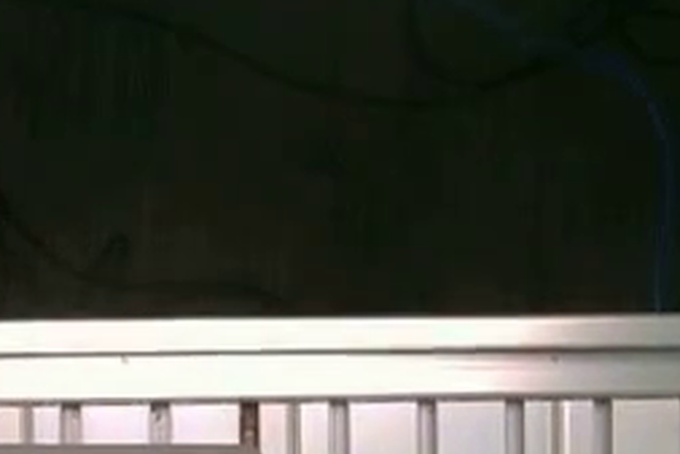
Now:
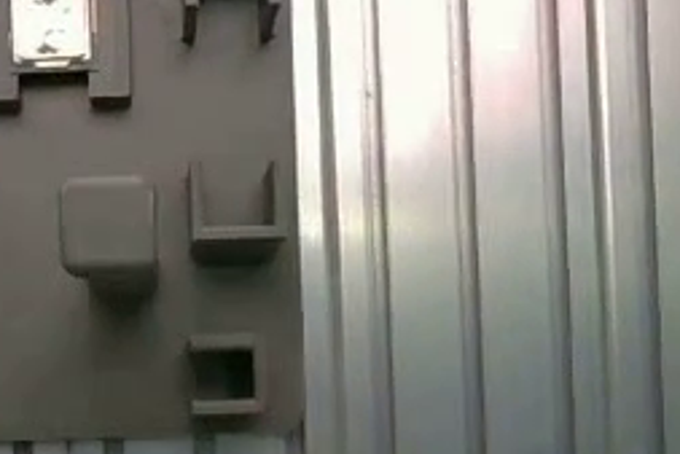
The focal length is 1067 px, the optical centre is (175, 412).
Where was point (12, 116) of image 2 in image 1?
out of view
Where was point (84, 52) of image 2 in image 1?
out of view
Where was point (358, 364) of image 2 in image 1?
out of view
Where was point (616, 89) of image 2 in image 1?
out of view
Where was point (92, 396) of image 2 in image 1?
out of view
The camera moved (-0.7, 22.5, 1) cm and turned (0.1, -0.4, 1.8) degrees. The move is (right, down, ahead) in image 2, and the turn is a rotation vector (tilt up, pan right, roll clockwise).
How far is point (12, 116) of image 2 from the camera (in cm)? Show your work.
Match in image 1: out of view, so can't triangulate
Estimated depth ≈ 45.6 cm
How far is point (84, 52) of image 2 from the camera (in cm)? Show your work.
Match in image 1: out of view, so can't triangulate
Estimated depth ≈ 44.5 cm
